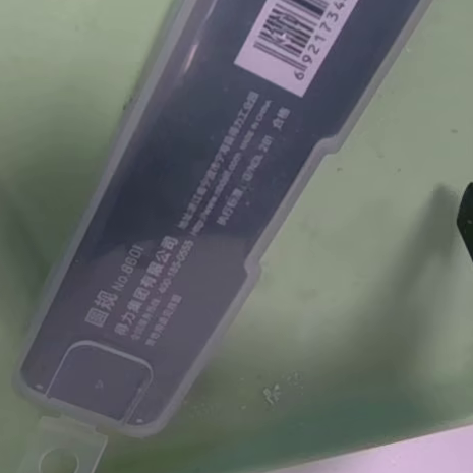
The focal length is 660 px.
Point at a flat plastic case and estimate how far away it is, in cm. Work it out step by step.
Location: (198, 156)
Edges: (132, 97), (297, 199)
Size in the image = sqrt((297 - 132)**2 + (199 - 97)**2) = 194 px
Actual size ~ 3.5 cm
Distance from the camera = focal length * actual size / size in the image = 660 * 3.5 / 194 = 11.9 cm
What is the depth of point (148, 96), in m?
0.114
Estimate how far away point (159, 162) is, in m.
0.116
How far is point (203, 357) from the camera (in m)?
0.136
